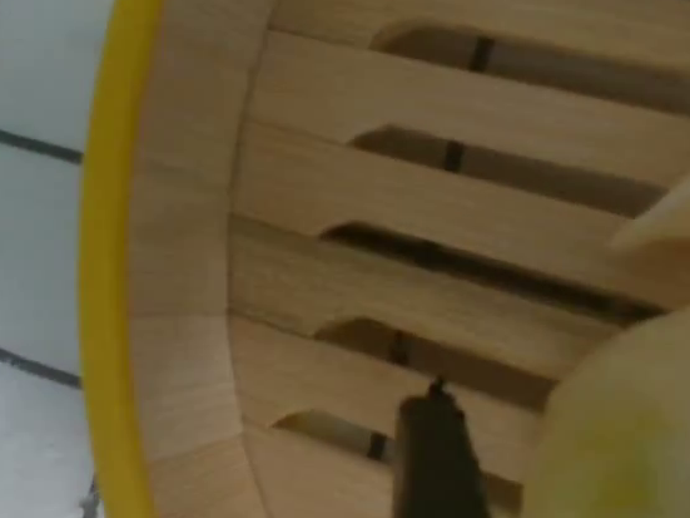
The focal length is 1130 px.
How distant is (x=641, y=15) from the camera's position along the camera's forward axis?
0.149 metres

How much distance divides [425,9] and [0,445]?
11.7 cm

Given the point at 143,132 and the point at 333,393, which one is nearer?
the point at 143,132

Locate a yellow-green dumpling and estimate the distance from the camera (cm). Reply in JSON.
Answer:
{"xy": [628, 491], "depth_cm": 13.5}

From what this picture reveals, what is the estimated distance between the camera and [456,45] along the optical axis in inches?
6.26

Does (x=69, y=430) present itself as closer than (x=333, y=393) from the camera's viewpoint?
No

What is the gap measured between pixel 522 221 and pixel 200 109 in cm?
4.4

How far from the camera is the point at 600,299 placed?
0.490 ft

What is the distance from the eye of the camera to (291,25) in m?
0.159

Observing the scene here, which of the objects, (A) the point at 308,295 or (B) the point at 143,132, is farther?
(A) the point at 308,295

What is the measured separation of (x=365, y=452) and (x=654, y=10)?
7.0cm

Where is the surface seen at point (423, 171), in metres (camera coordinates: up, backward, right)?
(0.012, -0.156, 0.011)

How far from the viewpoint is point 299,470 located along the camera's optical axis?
15.9 centimetres

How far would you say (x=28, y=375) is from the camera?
21.0 cm

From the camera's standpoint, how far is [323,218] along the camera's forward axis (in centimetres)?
15.9

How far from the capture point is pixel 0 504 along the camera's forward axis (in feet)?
0.693

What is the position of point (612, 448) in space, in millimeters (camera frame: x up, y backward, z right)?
(-22, -136, 30)
